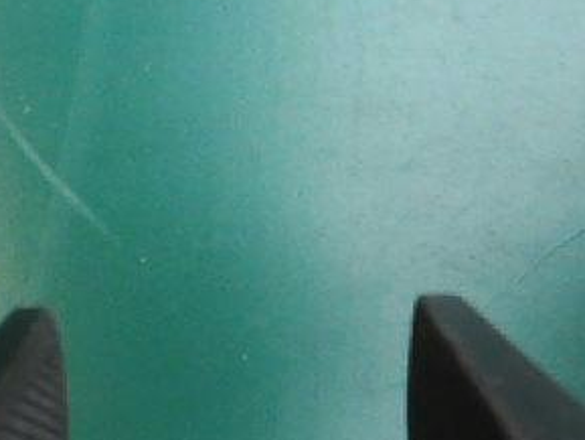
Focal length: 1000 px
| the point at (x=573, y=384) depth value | 28.5cm |
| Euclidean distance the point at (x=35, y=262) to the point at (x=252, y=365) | 6.8cm |
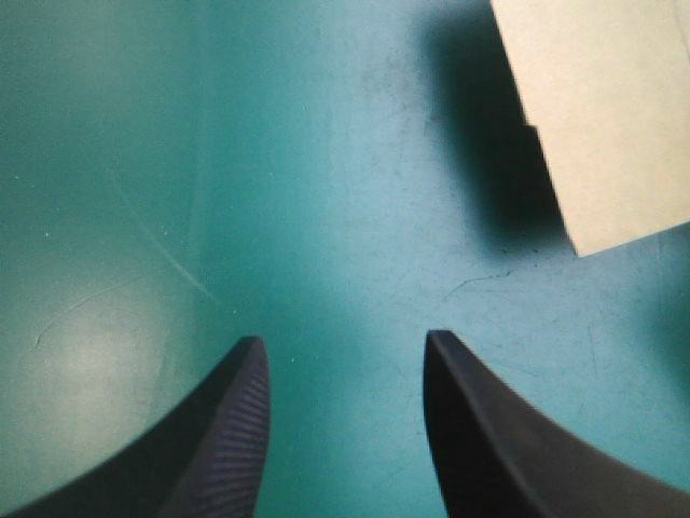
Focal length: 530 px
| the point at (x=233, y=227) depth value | 28.4cm |
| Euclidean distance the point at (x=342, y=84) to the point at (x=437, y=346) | 21.8cm |
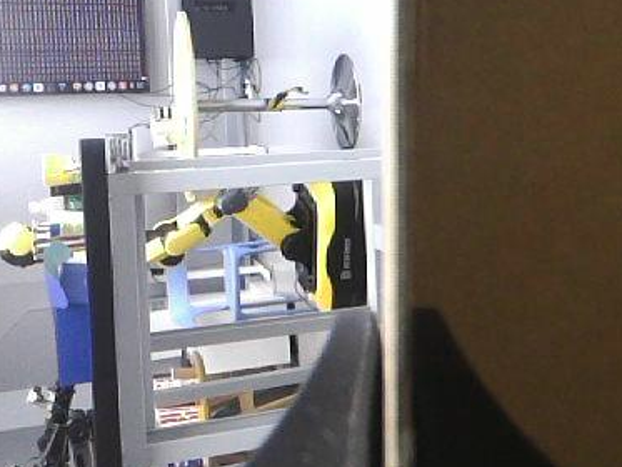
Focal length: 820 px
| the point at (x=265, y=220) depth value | 370.2cm |
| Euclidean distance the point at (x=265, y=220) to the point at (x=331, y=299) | 46.9cm |
